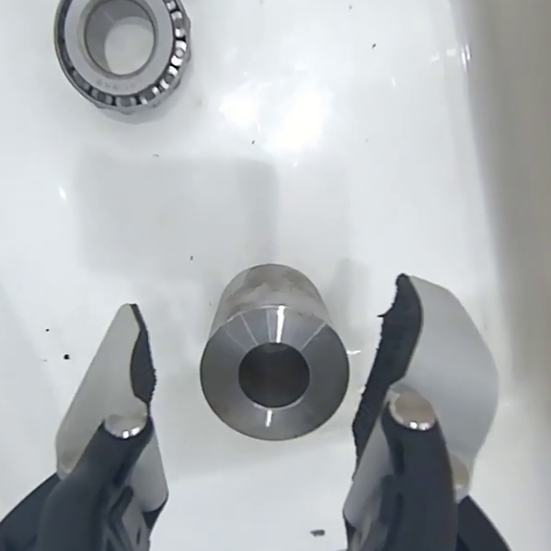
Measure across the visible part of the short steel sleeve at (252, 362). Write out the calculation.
True span ≈ 3.4 cm
Endpoints: (203, 386), (330, 326)
Span in pixels = √((330 − 203)² + (386 − 326)²) = 140 px
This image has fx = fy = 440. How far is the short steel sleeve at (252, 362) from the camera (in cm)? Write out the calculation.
Depth = focal length × true span / span in pixels = 440 × 3.4 / 140 = 10.7 cm
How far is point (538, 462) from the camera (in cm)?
16.9
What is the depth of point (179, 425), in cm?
17.2
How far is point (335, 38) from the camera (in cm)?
13.0
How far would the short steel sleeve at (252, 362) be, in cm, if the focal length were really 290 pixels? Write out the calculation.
Depth = focal length × true span / span in pixels = 290 × 3.4 / 140 = 7.0 cm
